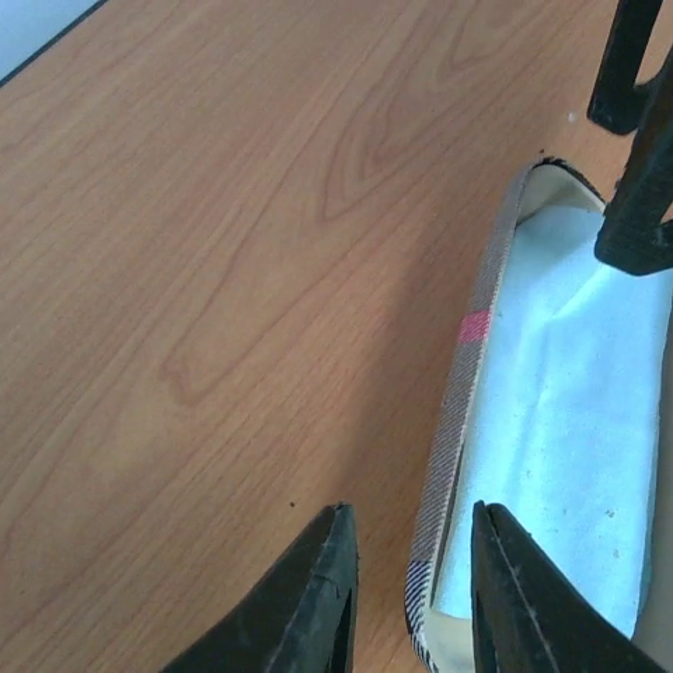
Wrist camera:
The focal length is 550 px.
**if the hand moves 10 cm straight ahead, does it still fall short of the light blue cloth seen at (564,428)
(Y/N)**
N

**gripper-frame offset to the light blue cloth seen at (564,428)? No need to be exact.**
5 cm right; 3 cm down; 7 cm forward

